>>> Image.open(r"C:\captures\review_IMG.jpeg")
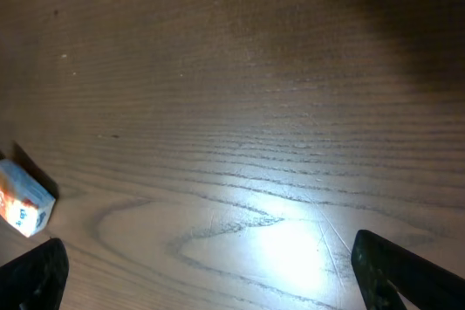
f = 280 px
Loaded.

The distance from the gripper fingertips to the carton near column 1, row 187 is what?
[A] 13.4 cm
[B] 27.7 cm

[B] 27.7 cm

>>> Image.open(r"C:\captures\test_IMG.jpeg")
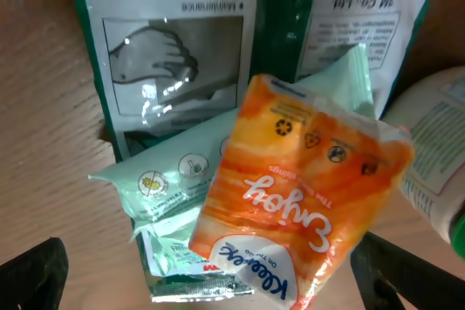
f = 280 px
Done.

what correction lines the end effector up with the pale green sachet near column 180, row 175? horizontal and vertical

Left by 1.0 cm, up by 1.4 cm.

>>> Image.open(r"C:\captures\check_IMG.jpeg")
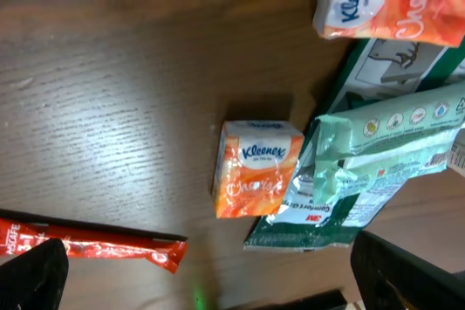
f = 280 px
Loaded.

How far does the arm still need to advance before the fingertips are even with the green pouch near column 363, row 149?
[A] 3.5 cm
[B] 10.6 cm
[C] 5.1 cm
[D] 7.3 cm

[B] 10.6 cm

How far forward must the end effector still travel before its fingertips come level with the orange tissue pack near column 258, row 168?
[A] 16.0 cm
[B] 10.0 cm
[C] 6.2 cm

[B] 10.0 cm

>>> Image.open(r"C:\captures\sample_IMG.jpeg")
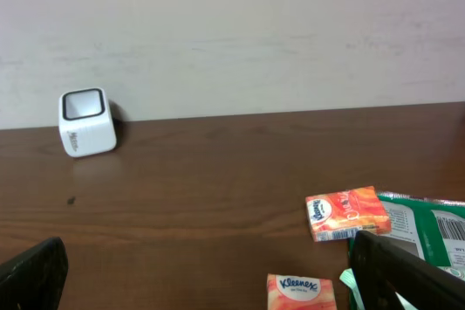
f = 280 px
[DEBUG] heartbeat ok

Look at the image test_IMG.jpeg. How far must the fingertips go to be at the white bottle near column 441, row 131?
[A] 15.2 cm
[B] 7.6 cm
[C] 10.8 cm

[C] 10.8 cm

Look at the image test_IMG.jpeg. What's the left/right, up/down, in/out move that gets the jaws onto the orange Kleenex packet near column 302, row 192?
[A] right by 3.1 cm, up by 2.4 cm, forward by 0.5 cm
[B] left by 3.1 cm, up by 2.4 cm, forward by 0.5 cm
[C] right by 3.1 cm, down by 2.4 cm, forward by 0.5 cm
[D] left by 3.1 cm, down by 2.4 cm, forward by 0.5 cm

[A] right by 3.1 cm, up by 2.4 cm, forward by 0.5 cm

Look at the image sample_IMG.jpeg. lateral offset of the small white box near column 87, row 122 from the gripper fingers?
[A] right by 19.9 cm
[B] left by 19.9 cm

[B] left by 19.9 cm

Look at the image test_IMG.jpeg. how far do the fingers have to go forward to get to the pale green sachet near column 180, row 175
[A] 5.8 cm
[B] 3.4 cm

[B] 3.4 cm

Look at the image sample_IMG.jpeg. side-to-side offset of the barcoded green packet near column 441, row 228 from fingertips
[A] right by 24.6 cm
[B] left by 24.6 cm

[A] right by 24.6 cm

